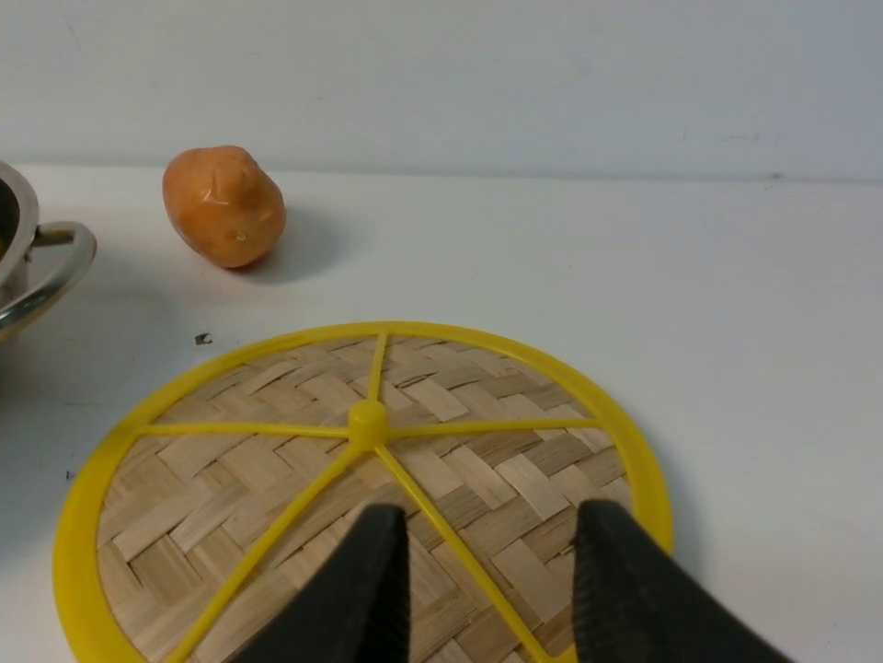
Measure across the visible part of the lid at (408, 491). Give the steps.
Physical size ≈ 22.0 cm
Edges: (71, 493), (664, 490)
Size in pixels = √((664 - 71)² + (493 - 490)²) = 593 px
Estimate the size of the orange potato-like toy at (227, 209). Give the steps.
Physical size ≈ 7.2 cm
Edges: (180, 154), (265, 253)
Size in pixels = √((265 - 180)² + (253 - 154)²) = 130 px
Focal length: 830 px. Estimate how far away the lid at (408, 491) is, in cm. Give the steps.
Distance = focal length · physical size / size in pixels = 830 · 22.0 / 593 = 30.8 cm
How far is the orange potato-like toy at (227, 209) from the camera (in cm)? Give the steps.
Distance = focal length · physical size / size in pixels = 830 · 7.2 / 130 = 46.0 cm
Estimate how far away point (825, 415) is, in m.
0.366
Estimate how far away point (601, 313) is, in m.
0.432
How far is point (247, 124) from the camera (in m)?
0.567
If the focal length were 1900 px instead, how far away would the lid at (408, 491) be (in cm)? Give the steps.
Distance = focal length · physical size / size in pixels = 1900 · 22.0 / 593 = 70.5 cm
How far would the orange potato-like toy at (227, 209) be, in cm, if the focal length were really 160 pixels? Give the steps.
Distance = focal length · physical size / size in pixels = 160 · 7.2 / 130 = 8.9 cm
